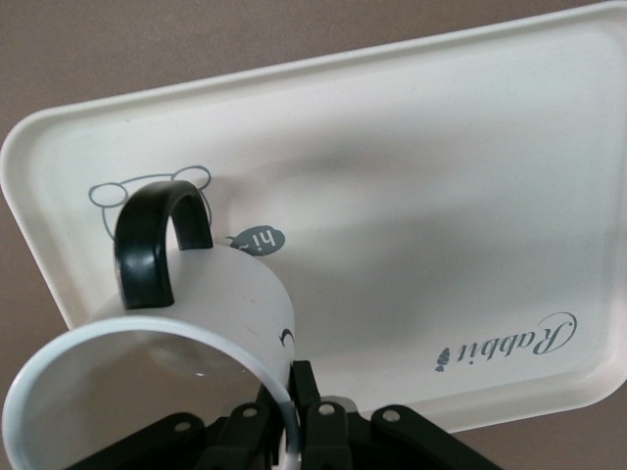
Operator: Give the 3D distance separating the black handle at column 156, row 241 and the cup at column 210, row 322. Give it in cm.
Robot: 2.9 centimeters.
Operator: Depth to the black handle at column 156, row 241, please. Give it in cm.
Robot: 11.4 centimeters.
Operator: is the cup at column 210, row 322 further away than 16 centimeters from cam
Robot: No.
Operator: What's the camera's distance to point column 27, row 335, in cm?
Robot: 20.7 centimeters.
